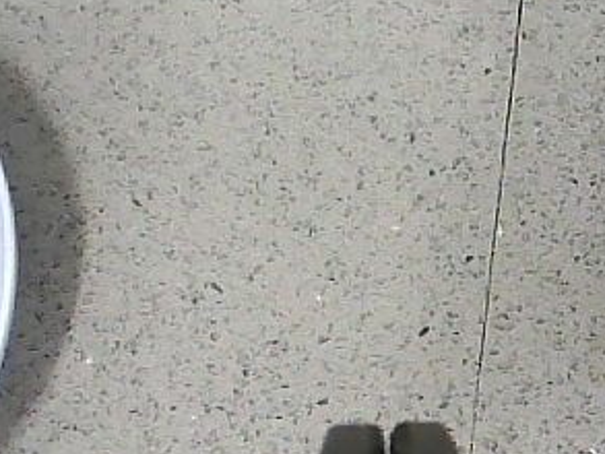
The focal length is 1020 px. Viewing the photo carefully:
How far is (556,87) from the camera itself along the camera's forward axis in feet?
1.155

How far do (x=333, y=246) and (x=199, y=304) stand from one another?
0.157 ft

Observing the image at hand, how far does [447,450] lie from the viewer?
4.11 inches

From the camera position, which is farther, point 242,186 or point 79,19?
point 79,19

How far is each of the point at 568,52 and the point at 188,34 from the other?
13.7 cm

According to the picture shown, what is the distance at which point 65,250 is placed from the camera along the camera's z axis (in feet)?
1.149

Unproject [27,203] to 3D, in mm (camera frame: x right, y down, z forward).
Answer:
(-93, -8, 358)

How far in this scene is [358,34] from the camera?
1.212 ft

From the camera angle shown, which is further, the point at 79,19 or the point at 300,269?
the point at 79,19

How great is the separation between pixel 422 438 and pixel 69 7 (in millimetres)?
311

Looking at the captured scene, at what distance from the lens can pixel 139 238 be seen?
0.349 meters

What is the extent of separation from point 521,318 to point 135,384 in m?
0.125

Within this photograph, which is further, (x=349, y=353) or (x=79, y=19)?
(x=79, y=19)

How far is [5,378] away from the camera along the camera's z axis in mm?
336

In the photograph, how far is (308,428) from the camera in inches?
12.48

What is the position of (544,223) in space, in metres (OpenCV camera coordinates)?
(0.080, -0.001, 0.333)

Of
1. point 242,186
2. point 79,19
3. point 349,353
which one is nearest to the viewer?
point 349,353

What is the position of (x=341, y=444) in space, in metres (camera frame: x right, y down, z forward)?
(0.004, 0.024, 0.110)

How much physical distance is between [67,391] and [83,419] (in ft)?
0.037

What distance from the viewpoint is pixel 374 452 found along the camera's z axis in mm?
107

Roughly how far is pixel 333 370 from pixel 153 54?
5.34 inches

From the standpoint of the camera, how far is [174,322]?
13.22 inches

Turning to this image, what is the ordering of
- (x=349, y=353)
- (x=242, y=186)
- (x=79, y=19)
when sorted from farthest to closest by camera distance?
1. (x=79, y=19)
2. (x=242, y=186)
3. (x=349, y=353)
